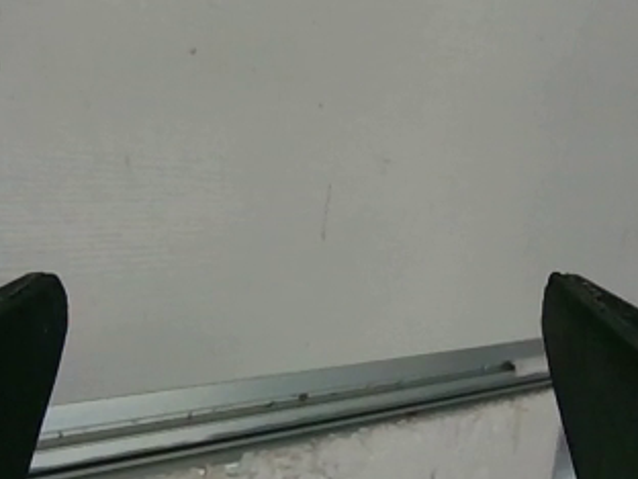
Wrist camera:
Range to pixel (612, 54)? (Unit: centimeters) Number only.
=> 52.6
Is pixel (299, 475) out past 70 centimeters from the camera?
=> No
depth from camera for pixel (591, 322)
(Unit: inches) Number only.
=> 4.8
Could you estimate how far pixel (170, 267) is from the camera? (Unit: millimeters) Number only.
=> 373
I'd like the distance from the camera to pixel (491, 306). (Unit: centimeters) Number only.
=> 51.2
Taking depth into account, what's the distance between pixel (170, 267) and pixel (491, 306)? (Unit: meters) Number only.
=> 0.228
